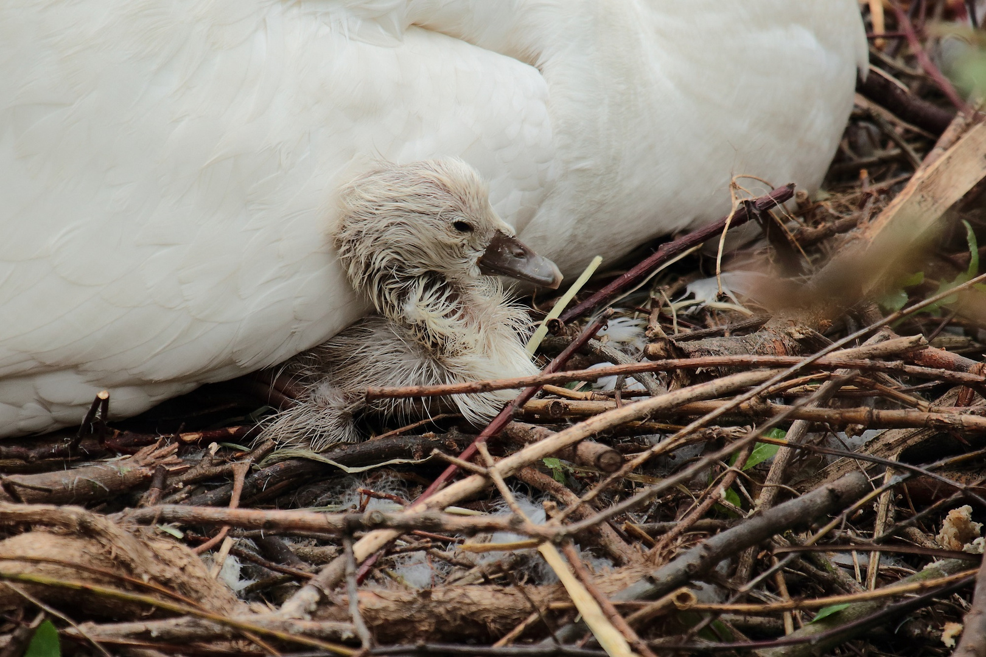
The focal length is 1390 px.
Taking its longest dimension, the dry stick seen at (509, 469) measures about 17cm.
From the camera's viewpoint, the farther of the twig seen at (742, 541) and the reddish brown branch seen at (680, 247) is the reddish brown branch.
